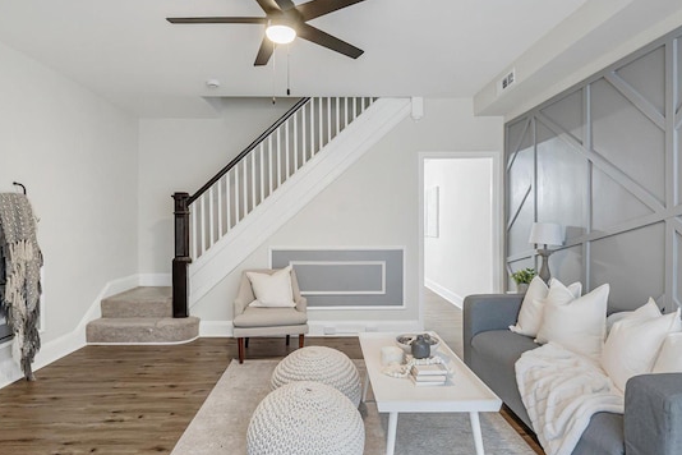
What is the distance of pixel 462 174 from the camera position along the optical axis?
6708 mm

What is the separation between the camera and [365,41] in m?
3.41

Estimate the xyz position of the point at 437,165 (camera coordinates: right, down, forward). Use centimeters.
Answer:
(179, -115, 793)

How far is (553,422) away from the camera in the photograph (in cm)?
206

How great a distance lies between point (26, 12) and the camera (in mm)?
2927

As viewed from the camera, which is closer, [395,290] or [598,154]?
[598,154]

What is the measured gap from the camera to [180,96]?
477cm

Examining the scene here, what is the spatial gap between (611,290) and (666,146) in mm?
1093

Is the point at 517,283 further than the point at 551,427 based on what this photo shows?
Yes

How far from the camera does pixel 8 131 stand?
3.44 m

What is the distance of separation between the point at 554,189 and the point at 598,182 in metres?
0.64

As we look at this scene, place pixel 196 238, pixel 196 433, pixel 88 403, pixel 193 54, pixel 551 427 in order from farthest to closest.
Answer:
pixel 196 238
pixel 193 54
pixel 88 403
pixel 196 433
pixel 551 427

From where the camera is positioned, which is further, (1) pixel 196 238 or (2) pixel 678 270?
(1) pixel 196 238

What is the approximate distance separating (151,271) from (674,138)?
566 centimetres

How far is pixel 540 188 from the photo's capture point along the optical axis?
4203mm

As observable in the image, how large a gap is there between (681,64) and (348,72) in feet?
8.33

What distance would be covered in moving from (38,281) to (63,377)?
824 millimetres

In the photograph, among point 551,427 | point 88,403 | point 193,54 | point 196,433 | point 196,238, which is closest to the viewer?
point 551,427

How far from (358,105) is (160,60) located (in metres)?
2.49

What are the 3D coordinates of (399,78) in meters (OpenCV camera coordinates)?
(0.58, -1.49, 4.29)

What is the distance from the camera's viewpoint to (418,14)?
2974 mm

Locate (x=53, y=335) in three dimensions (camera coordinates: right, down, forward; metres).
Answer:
(-2.71, 1.02, 3.99)

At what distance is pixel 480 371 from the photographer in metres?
3.11
